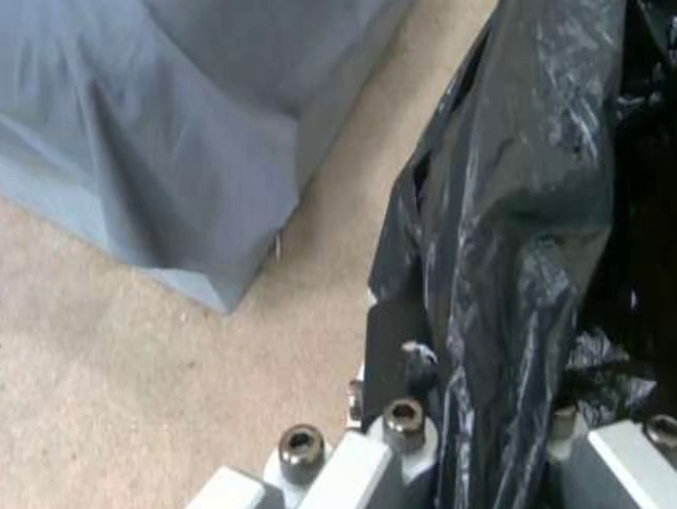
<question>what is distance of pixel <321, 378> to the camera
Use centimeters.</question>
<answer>51.3 centimeters, roughly.</answer>
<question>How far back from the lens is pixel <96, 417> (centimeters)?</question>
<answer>Around 56.3 centimeters.</answer>
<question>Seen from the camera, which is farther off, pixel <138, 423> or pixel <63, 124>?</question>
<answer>Pixel <138, 423>, by depth.</answer>
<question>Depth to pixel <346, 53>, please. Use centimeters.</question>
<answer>54.3 centimeters from the camera.</answer>
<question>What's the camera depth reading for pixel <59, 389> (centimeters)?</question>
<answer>It's 59.5 centimeters away.</answer>
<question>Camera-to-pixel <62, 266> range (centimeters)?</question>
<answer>About 69.2 centimeters.</answer>
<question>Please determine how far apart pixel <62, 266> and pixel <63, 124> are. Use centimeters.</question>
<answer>About 34.3 centimeters apart.</answer>
